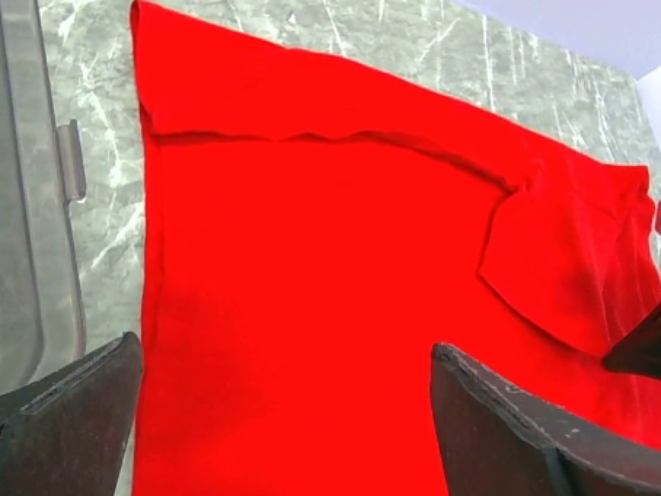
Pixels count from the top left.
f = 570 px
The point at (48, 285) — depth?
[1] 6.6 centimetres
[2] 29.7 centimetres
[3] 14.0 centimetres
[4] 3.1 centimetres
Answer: [2] 29.7 centimetres
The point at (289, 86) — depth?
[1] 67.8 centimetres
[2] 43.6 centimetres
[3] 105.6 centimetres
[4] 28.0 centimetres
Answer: [2] 43.6 centimetres
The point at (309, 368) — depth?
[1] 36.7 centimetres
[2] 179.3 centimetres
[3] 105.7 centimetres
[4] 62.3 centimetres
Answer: [1] 36.7 centimetres
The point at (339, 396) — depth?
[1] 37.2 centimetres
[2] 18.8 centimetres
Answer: [1] 37.2 centimetres
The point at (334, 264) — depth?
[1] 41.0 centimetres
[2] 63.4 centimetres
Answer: [1] 41.0 centimetres
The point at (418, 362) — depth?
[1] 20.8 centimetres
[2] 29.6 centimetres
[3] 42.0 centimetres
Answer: [3] 42.0 centimetres
